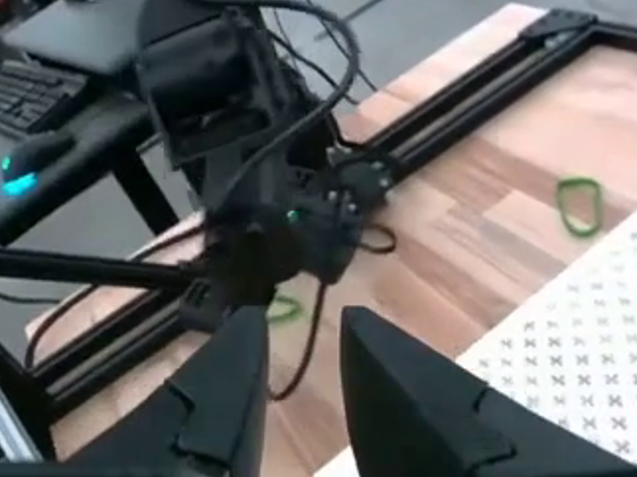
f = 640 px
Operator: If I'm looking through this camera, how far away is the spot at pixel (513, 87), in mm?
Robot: The distance from the camera to the spot at pixel (513, 87) is 740 mm.
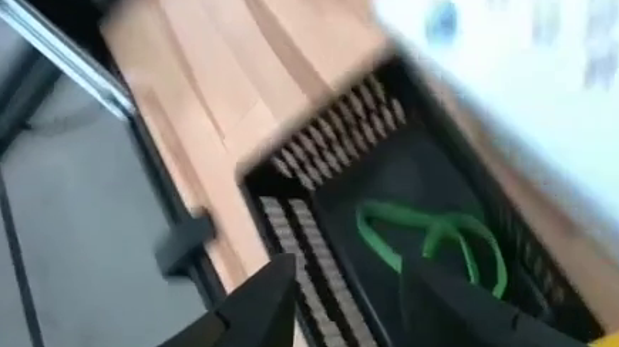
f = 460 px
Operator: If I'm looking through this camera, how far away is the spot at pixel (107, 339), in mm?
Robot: The distance from the camera to the spot at pixel (107, 339) is 1619 mm.
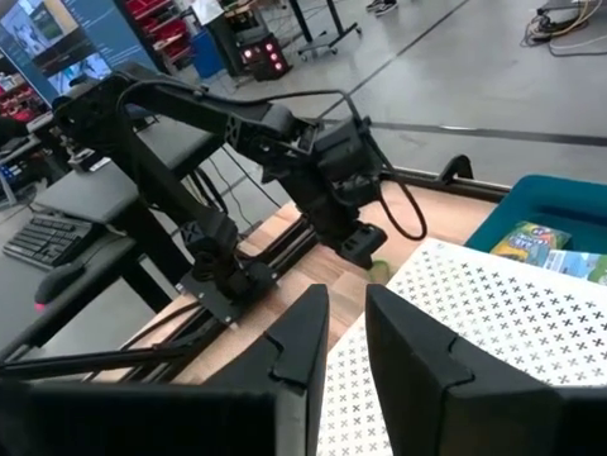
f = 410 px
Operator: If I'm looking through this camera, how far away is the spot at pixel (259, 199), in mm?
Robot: The distance from the camera to the spot at pixel (259, 199) is 2892 mm.
